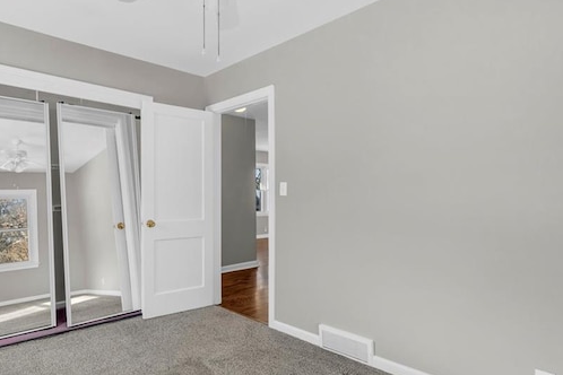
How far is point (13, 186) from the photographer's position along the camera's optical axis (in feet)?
9.42

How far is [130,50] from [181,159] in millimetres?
1123

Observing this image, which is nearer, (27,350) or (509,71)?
(509,71)

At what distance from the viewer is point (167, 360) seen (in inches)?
97.9

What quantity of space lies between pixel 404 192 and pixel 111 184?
261cm

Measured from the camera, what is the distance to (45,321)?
2949 mm

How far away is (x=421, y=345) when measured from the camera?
2.26 m

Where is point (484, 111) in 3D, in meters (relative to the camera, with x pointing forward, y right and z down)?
(2.06, 1.14, -0.43)

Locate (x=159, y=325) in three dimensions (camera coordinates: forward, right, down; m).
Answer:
(3.17, -1.11, 1.27)

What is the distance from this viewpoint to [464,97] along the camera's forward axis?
214 cm

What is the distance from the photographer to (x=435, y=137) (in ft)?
7.39

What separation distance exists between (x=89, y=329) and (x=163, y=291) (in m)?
0.70

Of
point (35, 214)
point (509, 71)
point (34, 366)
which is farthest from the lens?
point (35, 214)

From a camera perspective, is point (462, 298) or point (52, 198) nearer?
point (462, 298)

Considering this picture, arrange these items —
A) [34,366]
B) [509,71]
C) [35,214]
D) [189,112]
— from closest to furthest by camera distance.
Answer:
[509,71] → [34,366] → [35,214] → [189,112]

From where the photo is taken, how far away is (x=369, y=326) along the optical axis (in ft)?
8.31

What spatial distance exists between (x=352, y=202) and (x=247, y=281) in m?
2.82

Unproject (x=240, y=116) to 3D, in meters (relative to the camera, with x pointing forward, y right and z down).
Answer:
(5.97, -0.70, -1.17)

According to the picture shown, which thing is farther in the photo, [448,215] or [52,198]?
[52,198]

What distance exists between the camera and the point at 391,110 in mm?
2463

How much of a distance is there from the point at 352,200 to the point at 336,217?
0.19m

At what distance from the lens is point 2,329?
2.76 m

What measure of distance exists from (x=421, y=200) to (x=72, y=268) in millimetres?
2940
